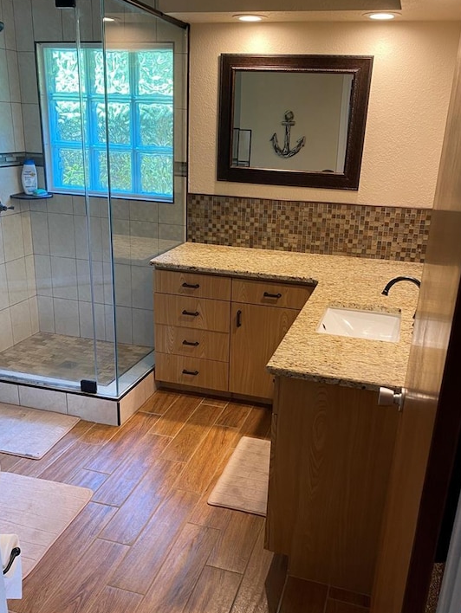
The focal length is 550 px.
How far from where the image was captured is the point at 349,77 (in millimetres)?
3249

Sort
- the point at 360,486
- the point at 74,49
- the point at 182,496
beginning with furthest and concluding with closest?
the point at 74,49 > the point at 182,496 > the point at 360,486

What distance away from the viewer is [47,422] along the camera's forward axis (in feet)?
10.4

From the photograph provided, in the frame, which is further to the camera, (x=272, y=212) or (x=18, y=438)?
(x=272, y=212)

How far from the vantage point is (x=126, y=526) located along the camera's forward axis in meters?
2.37

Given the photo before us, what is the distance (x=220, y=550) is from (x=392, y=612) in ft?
4.50

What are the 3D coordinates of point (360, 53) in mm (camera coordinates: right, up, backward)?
(754, 1474, -3196)

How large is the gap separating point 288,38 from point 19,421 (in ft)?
9.09

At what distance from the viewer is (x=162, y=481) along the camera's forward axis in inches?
105

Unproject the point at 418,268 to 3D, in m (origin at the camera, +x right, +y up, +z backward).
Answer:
(1.15, 0.23, -3.34)

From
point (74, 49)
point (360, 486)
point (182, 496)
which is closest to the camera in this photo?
point (360, 486)

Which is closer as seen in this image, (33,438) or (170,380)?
(33,438)

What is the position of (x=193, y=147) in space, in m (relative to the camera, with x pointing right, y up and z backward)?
(-0.24, 1.06, -3.66)

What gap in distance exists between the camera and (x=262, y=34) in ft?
10.9

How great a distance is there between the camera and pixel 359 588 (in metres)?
2.05

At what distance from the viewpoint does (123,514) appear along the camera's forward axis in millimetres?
2445

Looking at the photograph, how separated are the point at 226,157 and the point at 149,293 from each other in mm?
1028

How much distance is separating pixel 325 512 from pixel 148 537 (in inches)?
31.5

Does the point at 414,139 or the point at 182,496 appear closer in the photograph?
the point at 182,496

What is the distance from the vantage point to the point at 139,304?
359 centimetres

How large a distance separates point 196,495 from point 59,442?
893 millimetres

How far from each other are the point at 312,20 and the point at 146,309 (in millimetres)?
2009

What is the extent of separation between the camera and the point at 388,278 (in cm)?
310
